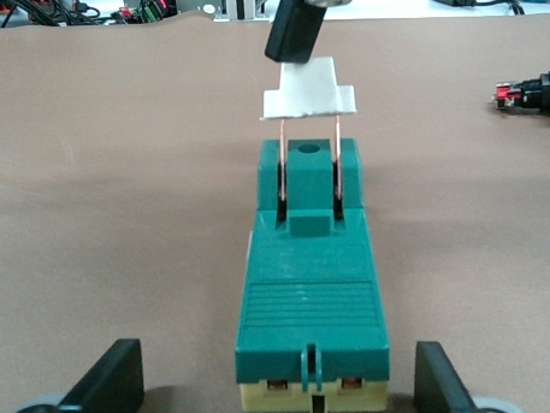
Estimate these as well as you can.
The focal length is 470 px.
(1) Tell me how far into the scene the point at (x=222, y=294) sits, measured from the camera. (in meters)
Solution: 0.189 meters
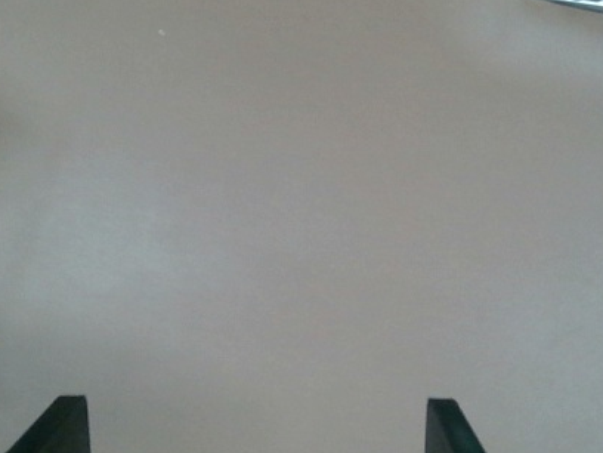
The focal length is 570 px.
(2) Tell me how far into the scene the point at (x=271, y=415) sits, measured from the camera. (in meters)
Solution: 0.448 meters
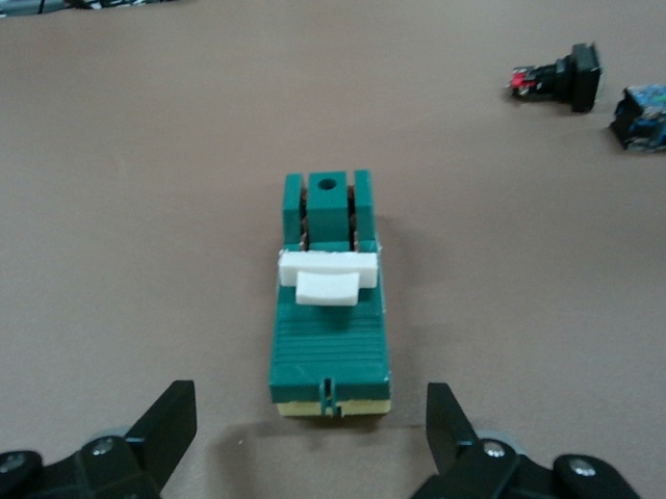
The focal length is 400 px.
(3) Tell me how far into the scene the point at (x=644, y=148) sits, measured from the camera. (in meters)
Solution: 0.268 meters
